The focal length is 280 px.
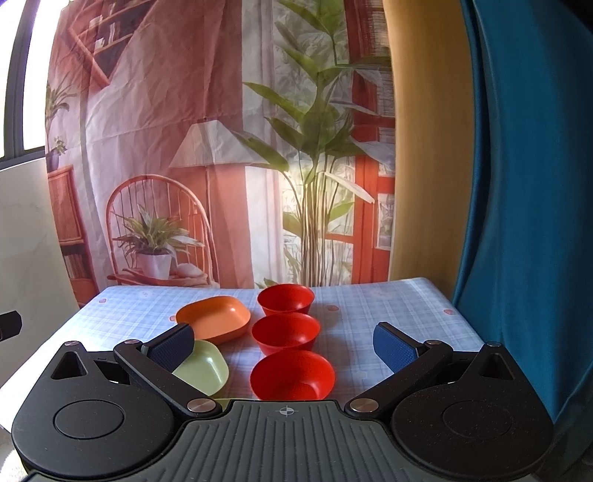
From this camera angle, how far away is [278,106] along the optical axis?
63.6cm

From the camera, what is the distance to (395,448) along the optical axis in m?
0.04

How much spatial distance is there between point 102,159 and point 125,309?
515 mm

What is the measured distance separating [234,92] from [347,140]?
32.4 cm

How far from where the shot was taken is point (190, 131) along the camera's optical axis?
681mm

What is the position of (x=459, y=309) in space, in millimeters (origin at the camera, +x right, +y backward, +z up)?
(425, -573, -123)

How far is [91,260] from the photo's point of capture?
905 millimetres

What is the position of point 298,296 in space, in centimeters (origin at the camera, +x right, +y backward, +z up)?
(2.9, -61.9, -8.3)

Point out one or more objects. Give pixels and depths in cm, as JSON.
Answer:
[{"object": "row mid-worktop", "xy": [286, 333], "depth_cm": 51.3}]

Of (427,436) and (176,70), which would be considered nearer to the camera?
(427,436)

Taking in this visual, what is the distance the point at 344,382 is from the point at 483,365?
38.3 cm

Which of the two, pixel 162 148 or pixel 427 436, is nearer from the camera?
pixel 427 436

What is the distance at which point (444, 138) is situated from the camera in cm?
64.7

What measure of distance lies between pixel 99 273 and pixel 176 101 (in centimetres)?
71.2

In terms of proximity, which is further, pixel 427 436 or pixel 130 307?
pixel 130 307

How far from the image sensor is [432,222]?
75.2 cm

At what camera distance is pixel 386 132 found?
62.1cm

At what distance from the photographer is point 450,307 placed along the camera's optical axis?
22.18 inches
